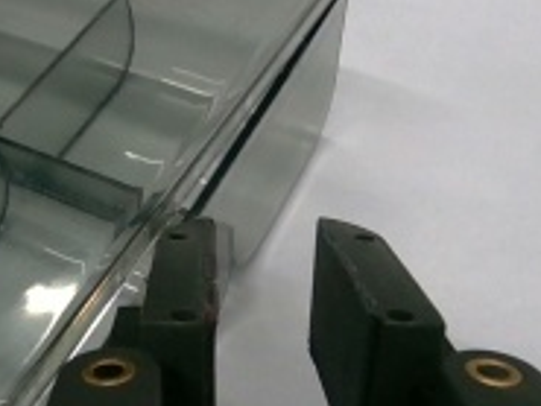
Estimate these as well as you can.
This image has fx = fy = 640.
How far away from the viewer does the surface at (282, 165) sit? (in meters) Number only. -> 0.147
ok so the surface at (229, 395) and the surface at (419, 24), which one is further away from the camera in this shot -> surface at (419, 24)
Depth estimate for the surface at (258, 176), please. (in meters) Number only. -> 0.131
